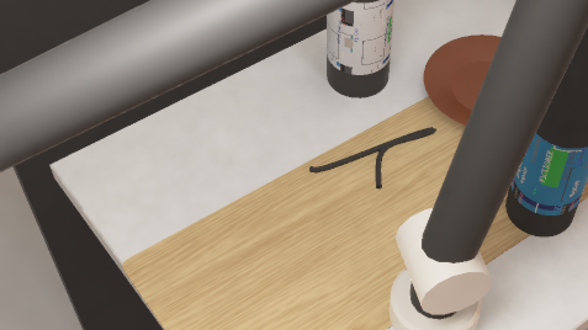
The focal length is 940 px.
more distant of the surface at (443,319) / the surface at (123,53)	the surface at (443,319)
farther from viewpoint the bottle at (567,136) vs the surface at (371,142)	the surface at (371,142)
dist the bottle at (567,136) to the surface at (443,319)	21.2 centimetres
